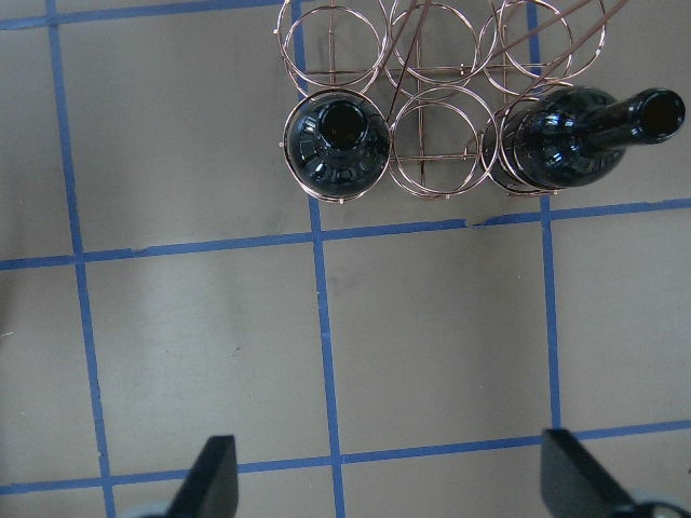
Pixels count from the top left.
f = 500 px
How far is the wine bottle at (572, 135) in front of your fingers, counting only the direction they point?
Approximately 18.5 cm.
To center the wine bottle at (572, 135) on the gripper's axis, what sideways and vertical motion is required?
Jog 13.8 cm to the right and 12.5 cm up.
